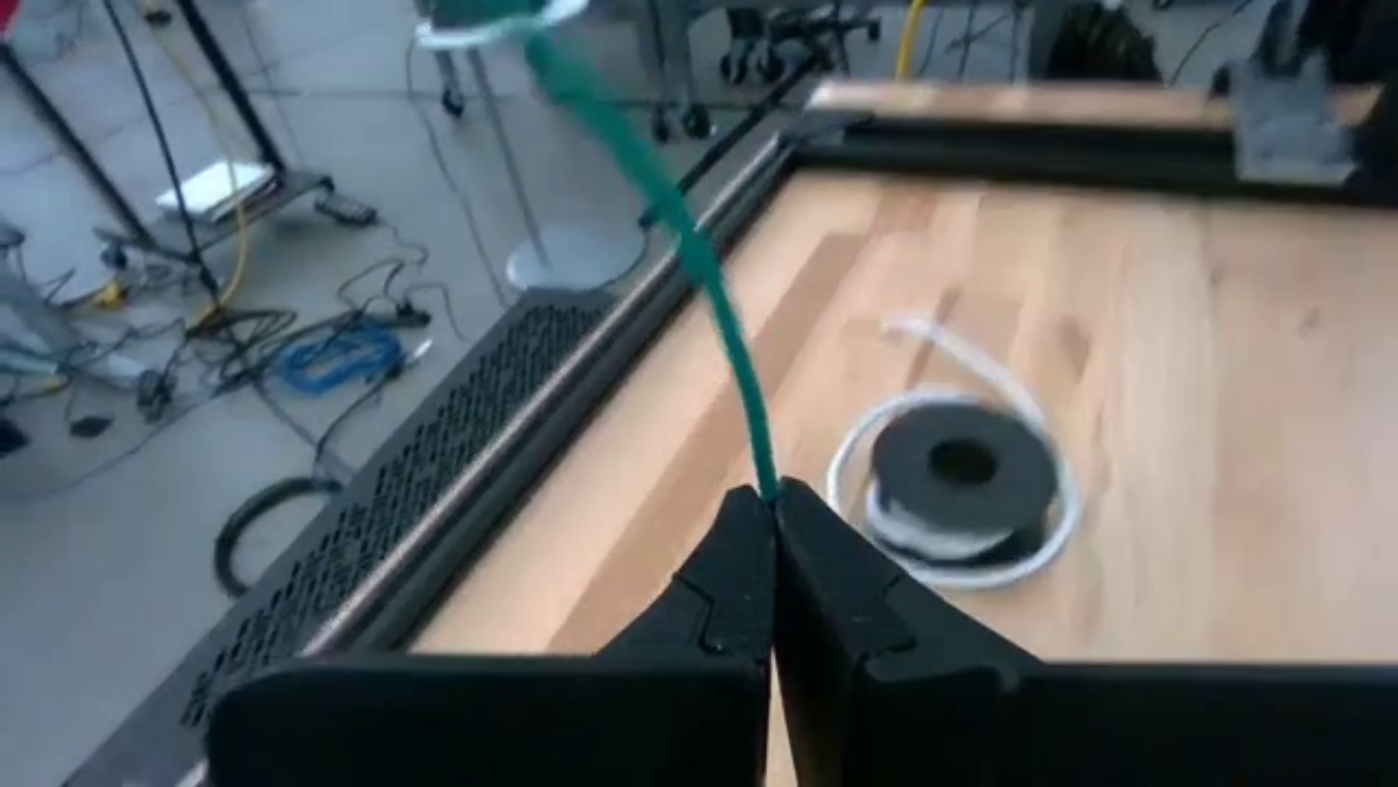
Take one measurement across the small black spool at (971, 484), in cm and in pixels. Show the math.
Real span ~ 6.1 cm
Edge pixels: (879, 484), (1056, 484)
Span in pixels = 1056 - 879 = 177 px
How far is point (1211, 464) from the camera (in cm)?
28.6
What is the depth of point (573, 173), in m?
2.419
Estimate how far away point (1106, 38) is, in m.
1.593
